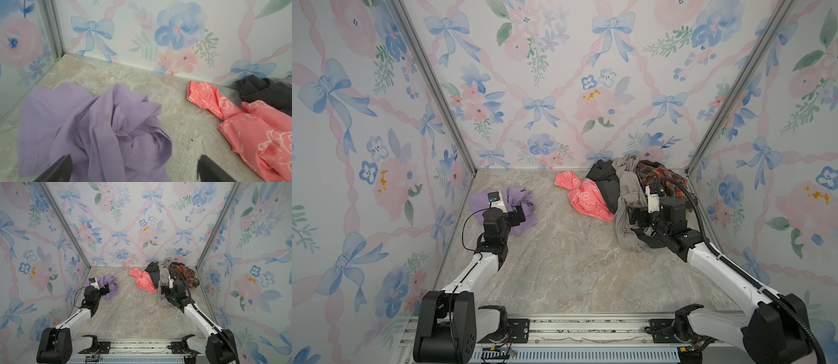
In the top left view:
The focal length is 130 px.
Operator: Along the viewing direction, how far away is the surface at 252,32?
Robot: 42.0 centimeters
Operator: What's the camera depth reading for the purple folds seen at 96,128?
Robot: 21.2 centimeters
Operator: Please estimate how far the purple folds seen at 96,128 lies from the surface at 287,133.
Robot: 36.4 centimeters
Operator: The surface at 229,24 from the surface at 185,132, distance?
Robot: 32.4 centimeters
